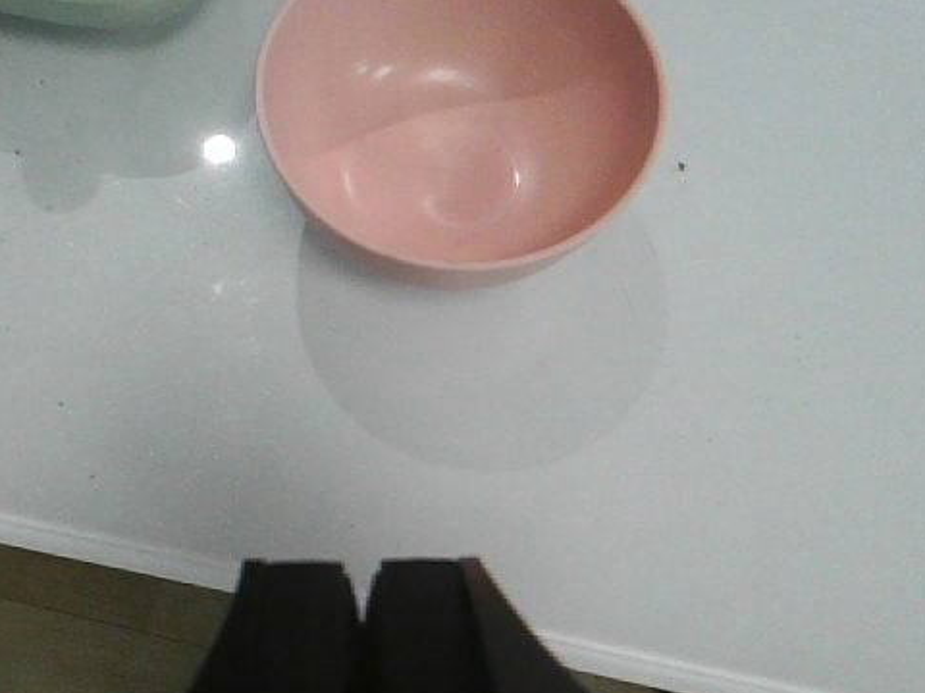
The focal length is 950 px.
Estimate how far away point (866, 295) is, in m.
0.353
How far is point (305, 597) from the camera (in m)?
0.098
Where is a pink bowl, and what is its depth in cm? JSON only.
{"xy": [459, 89], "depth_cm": 36.6}
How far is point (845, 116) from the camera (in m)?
0.379
